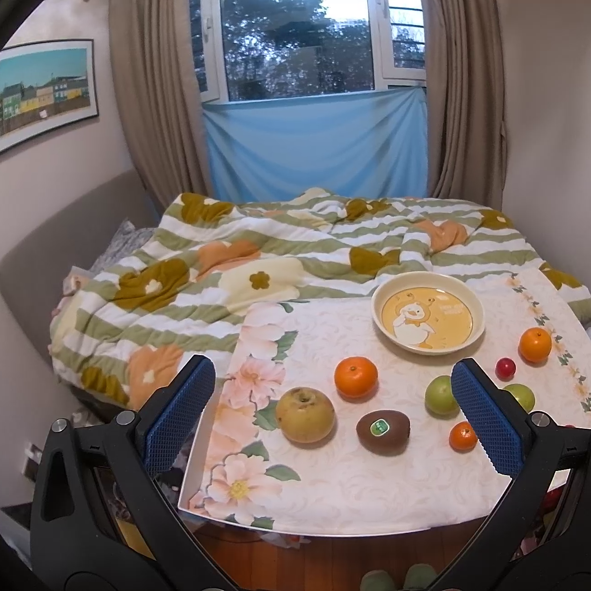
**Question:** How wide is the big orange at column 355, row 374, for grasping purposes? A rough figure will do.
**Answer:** Around 2 inches

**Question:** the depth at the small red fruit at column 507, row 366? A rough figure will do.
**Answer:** Around 14 inches

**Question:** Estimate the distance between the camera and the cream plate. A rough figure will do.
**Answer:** Around 19 inches

